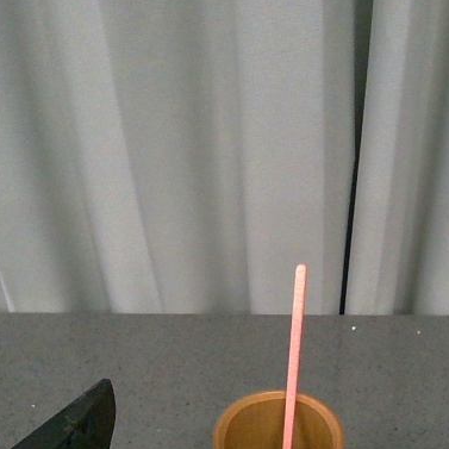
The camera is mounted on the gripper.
[request] Does the reddish-pink chopstick lie closer than 110 mm to the tips of the claw?
[reply] No.
